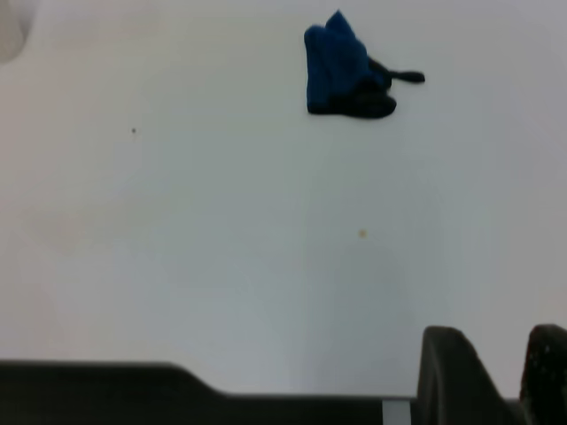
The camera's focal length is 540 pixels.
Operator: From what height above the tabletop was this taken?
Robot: 46 cm
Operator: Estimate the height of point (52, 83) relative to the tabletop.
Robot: 0 cm
